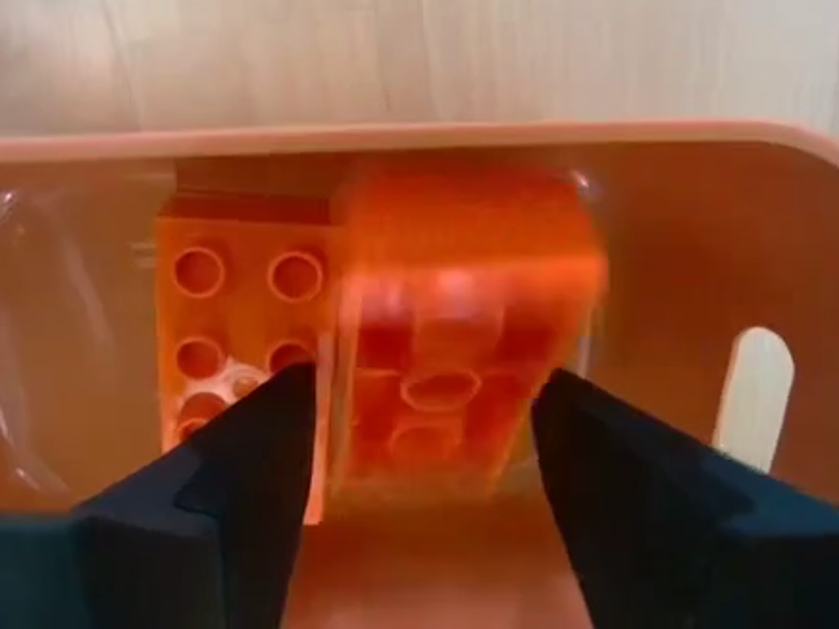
[request] Give me the fingertip distance to the orange block seen at (243, 245). I need it in centimetres.
[reply] approximately 4.1 centimetres
